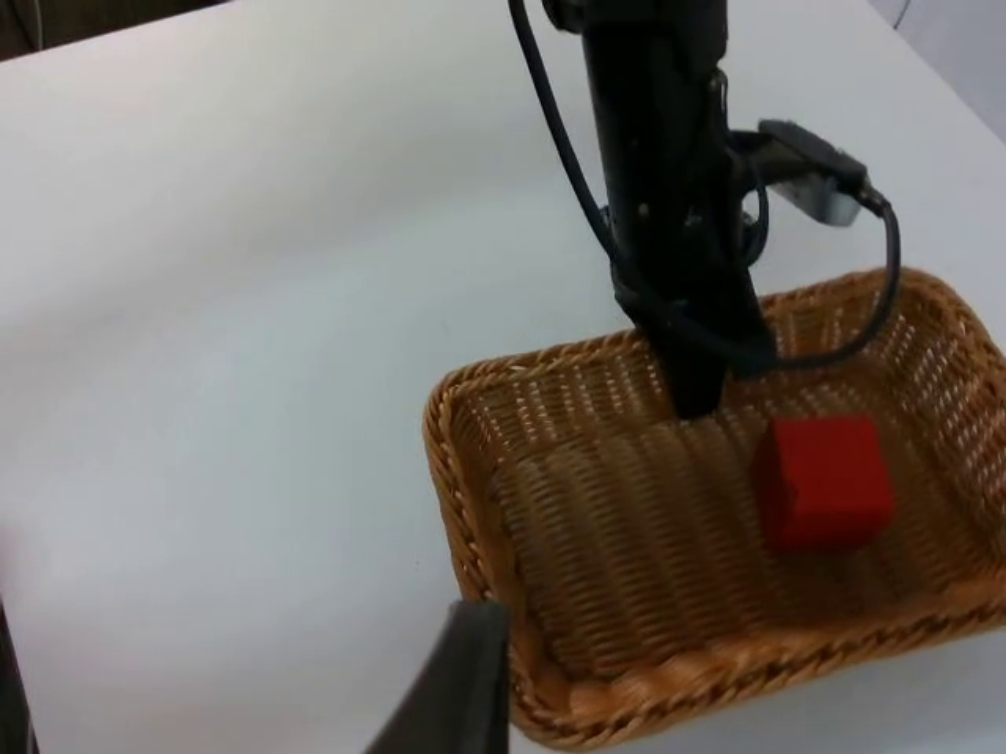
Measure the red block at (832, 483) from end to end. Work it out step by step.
Real span ~ 6.7 cm
Opposite edges: (754, 487), (890, 481)
Span in pixels = sqrt((890 - 754)**2 + (487 - 481)**2) = 136 px
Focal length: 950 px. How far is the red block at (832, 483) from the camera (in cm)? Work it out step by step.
Depth = focal length * real span / span in pixels = 950 * 6.7 / 136 = 46.8 cm
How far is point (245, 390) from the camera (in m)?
0.54
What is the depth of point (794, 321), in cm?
51.5
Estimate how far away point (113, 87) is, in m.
0.64
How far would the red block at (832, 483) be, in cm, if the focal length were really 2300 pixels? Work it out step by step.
Depth = focal length * real span / span in pixels = 2300 * 6.7 / 136 = 113.3 cm
